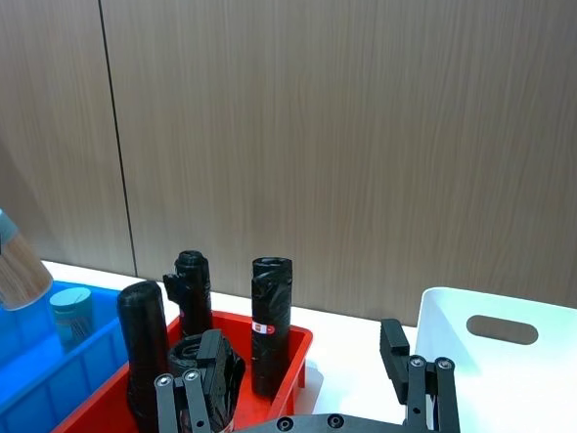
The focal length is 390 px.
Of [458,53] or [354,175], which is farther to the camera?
[354,175]

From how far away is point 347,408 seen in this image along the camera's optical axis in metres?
0.449

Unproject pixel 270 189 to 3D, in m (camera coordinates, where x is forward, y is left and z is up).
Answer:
(0.605, 0.028, 0.043)

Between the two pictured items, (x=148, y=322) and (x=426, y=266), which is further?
(x=426, y=266)

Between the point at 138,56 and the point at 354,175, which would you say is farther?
the point at 138,56

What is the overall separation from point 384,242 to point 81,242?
590 mm

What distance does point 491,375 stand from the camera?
0.474 metres

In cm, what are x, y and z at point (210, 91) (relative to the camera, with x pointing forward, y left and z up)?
(58.9, 11.9, 19.2)

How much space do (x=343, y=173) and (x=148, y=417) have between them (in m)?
0.385

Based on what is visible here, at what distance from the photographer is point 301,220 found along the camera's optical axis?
60.5 centimetres

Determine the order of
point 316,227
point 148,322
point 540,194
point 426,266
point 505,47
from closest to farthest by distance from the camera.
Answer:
point 148,322
point 505,47
point 540,194
point 426,266
point 316,227

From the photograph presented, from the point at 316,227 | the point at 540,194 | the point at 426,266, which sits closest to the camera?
the point at 540,194

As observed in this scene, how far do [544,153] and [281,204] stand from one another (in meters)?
0.358

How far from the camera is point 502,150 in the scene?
18.48 inches

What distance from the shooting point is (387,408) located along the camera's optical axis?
17.61 inches

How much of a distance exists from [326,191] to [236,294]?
262 mm

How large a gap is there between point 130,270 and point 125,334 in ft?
1.351

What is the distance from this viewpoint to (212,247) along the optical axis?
67.7cm

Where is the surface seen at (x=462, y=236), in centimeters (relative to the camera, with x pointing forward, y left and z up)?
(52.6, -24.0, -2.7)

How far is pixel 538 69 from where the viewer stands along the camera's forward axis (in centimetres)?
42.6

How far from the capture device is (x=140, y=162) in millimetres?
670

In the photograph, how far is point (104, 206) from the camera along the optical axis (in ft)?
2.369

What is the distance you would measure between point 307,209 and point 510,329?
13.56 inches
